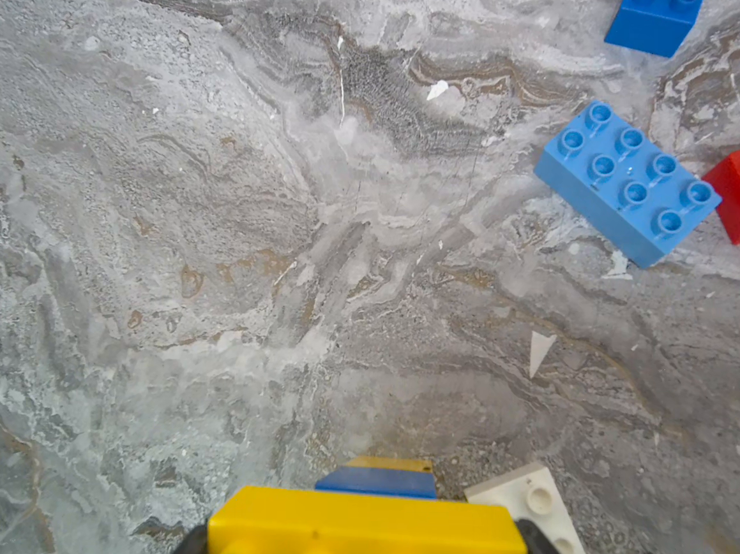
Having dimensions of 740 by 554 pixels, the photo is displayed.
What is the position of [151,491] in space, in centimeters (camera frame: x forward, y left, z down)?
(19.1, 10.1, 9.3)

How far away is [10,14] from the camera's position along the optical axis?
292 millimetres

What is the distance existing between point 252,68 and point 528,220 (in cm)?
17.1

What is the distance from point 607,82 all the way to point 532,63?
3.7cm

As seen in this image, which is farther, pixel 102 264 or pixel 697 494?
pixel 102 264

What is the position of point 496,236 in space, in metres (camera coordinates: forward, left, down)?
(0.202, -0.059, -0.017)

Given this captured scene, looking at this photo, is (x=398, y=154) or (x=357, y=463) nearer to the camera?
(x=357, y=463)

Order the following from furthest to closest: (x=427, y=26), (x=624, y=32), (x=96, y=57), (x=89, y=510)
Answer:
(x=96, y=57) > (x=427, y=26) > (x=624, y=32) > (x=89, y=510)

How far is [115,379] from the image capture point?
209 millimetres

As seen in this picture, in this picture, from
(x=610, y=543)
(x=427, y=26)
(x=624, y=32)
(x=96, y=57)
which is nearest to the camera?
(x=610, y=543)

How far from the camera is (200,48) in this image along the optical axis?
0.851 ft

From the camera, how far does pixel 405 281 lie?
202 millimetres

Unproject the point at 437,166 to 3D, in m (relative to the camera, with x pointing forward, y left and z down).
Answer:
(0.217, -0.033, -0.051)

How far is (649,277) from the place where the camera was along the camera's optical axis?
0.188 metres

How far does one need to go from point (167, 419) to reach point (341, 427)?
3.31 inches

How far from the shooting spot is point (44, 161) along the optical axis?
25.3 centimetres

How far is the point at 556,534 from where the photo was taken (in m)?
0.145

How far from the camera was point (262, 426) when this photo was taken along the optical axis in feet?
0.631

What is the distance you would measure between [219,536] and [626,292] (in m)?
0.181

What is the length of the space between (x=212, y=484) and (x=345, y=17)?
23.9 cm

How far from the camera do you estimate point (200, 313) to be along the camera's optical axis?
21.2cm

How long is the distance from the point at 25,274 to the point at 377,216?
0.195m

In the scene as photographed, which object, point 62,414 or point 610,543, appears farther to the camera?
point 62,414
